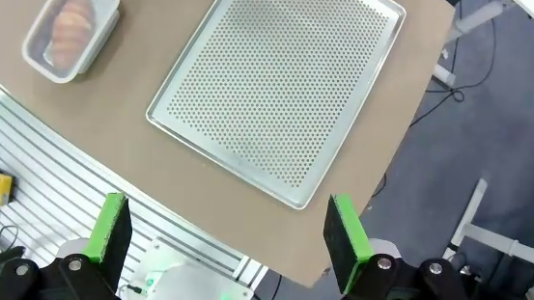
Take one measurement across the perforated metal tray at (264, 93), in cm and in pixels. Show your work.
Real size ~ 31.0 cm
Opposite edges: (202, 20), (357, 113)
Apparent size = sqrt((357 - 202)**2 + (113 - 20)**2) = 181 px
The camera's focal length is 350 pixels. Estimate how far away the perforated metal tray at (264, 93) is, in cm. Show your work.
Distance from the camera = focal length * real size / apparent size = 350 * 31.0 / 181 = 59.9 cm
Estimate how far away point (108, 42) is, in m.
0.601
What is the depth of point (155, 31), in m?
0.599
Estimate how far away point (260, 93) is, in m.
0.579
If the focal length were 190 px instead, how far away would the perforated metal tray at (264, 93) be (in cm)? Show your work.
Distance from the camera = focal length * real size / apparent size = 190 * 31.0 / 181 = 32.5 cm
